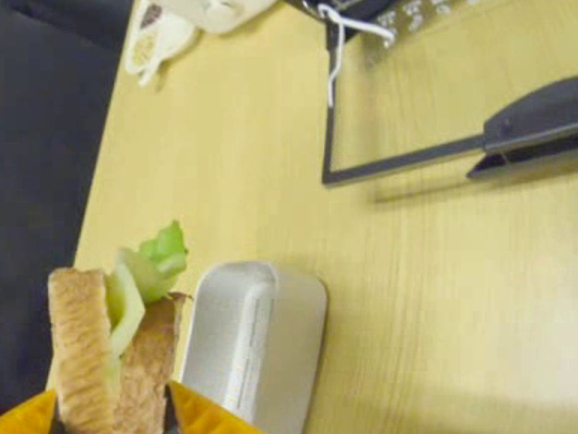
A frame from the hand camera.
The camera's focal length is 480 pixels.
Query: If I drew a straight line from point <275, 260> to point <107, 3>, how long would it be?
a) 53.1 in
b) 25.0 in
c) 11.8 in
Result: b
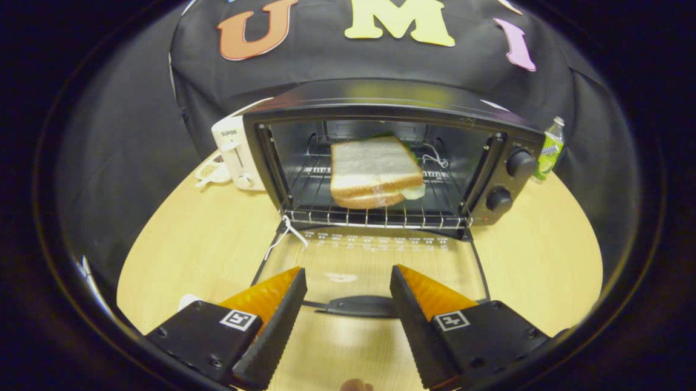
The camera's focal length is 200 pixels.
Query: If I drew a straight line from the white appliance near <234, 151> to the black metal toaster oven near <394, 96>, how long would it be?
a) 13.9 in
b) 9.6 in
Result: b
